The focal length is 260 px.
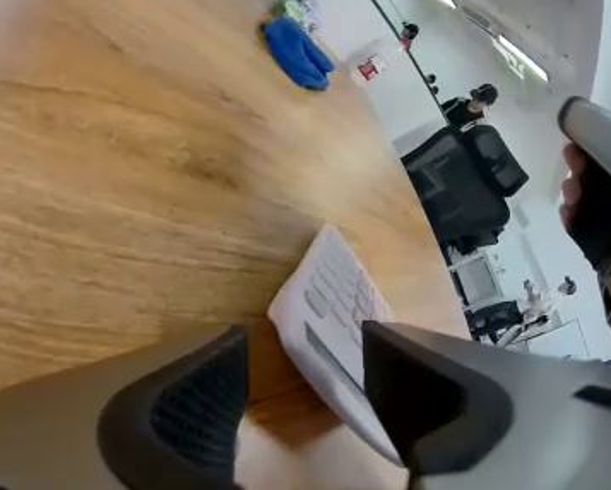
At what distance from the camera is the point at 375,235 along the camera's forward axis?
13.00 inches

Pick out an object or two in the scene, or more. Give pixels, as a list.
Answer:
- calculator (334, 305)

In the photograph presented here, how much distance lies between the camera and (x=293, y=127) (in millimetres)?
272

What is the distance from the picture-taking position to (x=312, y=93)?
370mm

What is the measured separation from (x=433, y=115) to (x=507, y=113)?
384.3 centimetres

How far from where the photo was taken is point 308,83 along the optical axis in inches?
13.29

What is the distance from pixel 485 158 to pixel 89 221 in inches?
50.26

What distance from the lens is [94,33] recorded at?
108mm

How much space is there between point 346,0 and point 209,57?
2.236 feet

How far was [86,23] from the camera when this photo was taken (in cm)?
10.3

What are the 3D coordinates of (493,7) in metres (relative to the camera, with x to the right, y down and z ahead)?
(3.203, -3.766, 2.597)

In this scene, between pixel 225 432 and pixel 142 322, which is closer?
pixel 225 432

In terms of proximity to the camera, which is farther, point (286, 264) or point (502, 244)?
point (502, 244)

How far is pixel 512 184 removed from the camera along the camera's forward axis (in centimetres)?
89.4

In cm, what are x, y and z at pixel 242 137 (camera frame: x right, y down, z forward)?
(-5.3, -8.8, 19.7)

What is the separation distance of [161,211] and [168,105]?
83mm

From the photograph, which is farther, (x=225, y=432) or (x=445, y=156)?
(x=445, y=156)

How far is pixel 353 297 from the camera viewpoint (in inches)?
7.48
